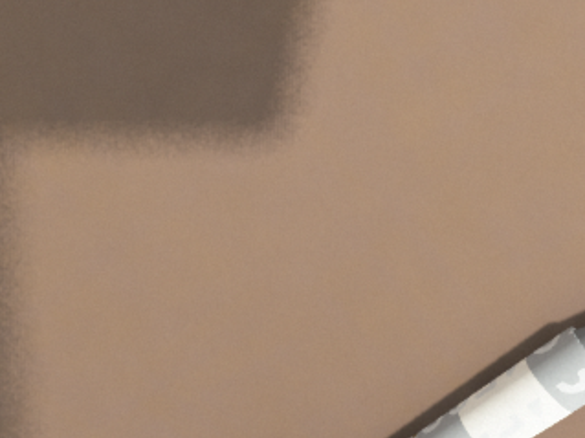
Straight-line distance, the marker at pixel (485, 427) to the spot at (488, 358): 1.3cm.
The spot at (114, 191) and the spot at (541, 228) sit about 7.1cm from each other.
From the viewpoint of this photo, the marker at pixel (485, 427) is 10.3cm away.
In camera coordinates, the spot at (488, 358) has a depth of 10.9cm.
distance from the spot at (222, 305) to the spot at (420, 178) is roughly 4.1cm
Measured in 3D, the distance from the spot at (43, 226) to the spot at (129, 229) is 1.5cm.
